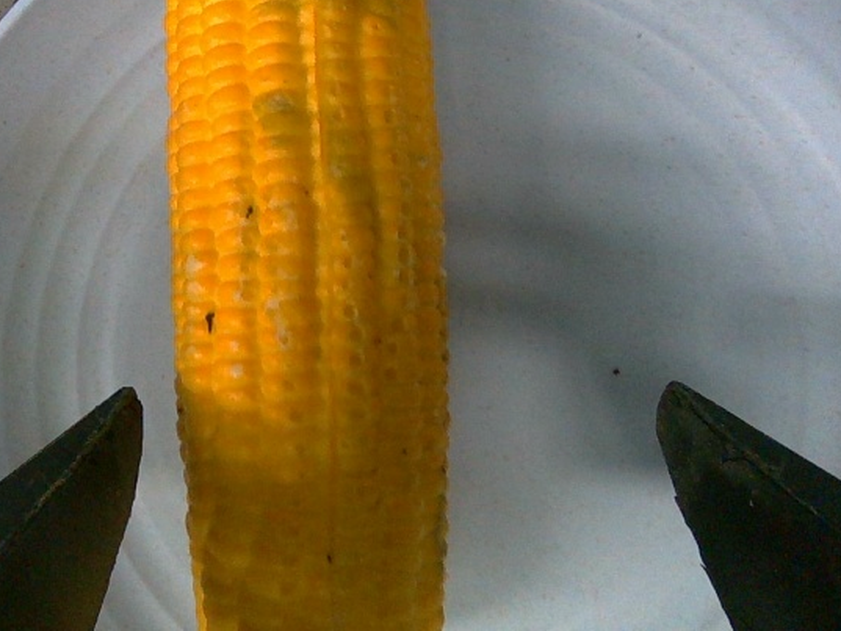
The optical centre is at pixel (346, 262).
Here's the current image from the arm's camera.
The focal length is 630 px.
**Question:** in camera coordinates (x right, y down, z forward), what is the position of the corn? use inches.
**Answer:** (-0.2, 0.2, 3.5)

